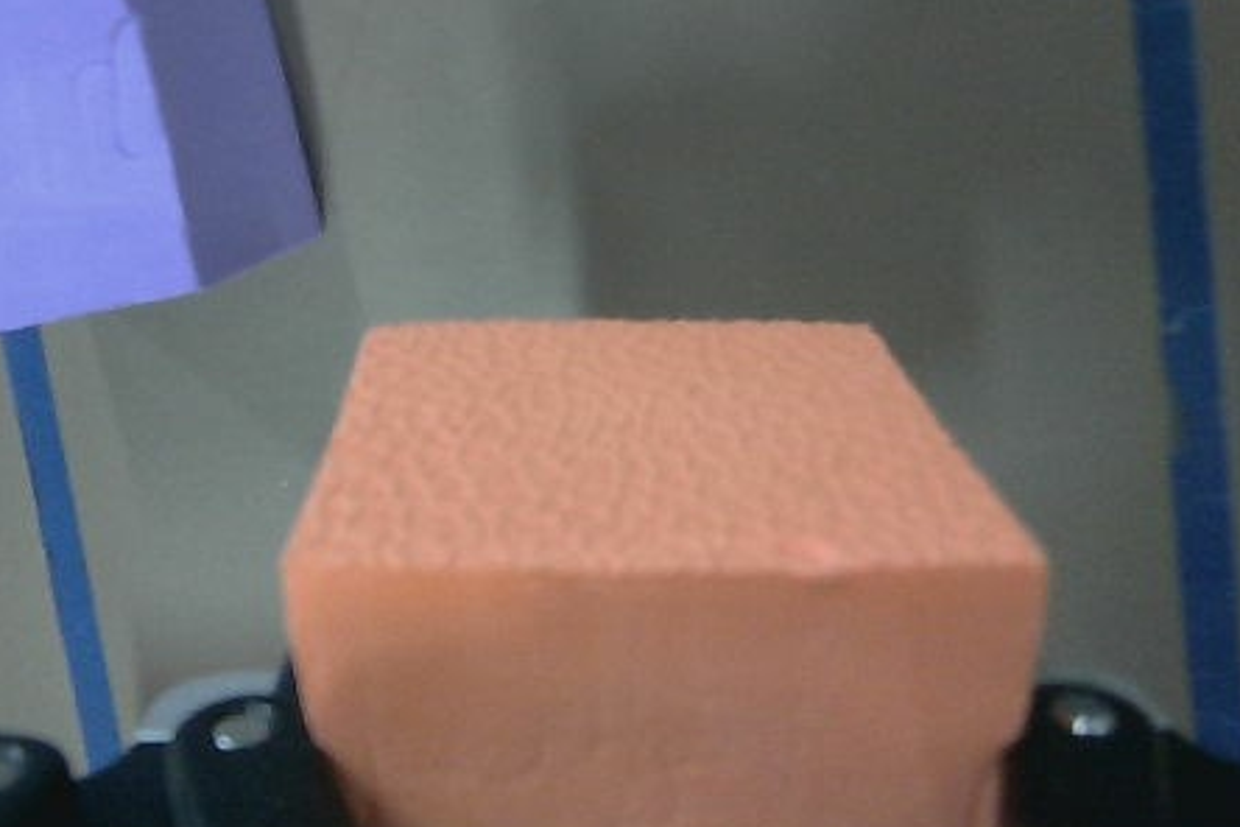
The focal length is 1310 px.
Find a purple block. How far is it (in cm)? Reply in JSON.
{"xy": [68, 107], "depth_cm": 21.3}
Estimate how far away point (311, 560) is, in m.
0.098
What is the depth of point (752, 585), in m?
0.096
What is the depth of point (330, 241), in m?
0.273
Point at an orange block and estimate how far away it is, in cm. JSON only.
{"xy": [663, 604], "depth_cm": 9.6}
